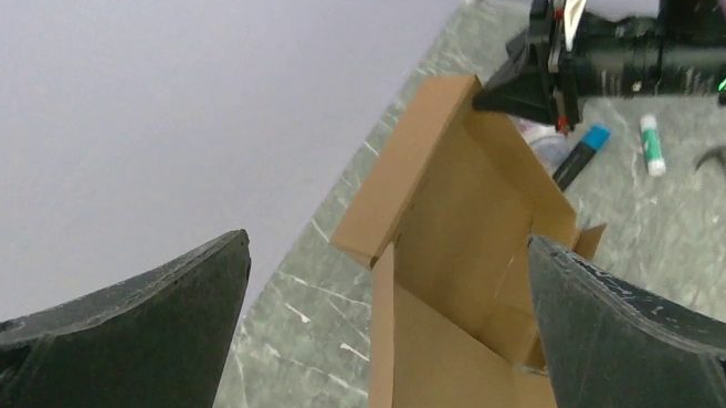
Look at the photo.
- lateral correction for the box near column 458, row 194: right
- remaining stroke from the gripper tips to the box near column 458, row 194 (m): 0.236
